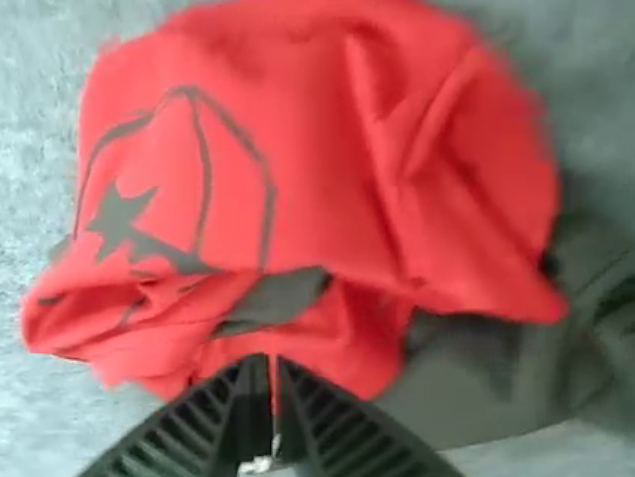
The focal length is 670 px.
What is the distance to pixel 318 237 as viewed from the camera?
199 millimetres

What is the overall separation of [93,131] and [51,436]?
147mm

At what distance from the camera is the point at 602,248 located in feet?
0.742

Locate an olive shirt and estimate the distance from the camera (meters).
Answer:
[610, 364], 0.236 meters

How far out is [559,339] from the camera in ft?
0.767

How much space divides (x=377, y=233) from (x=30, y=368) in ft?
0.633

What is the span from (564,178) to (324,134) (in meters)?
0.103

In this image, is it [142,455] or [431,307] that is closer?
[142,455]

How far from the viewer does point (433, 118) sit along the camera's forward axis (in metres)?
0.212

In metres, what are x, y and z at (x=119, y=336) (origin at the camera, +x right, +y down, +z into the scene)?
(-0.067, 0.033, 0.227)

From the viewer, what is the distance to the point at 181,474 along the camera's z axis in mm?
96

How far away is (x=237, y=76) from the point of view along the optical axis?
0.735 ft

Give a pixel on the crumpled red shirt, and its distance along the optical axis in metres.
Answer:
[312, 169], 0.206 metres

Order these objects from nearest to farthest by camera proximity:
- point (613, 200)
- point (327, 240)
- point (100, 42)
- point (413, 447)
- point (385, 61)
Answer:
point (413, 447)
point (327, 240)
point (385, 61)
point (613, 200)
point (100, 42)

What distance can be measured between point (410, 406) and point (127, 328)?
0.354 feet

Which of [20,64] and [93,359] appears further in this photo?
[20,64]

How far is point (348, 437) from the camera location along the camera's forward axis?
0.341 ft

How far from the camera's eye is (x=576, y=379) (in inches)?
9.56

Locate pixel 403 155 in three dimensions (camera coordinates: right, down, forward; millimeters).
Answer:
(27, -26, 210)
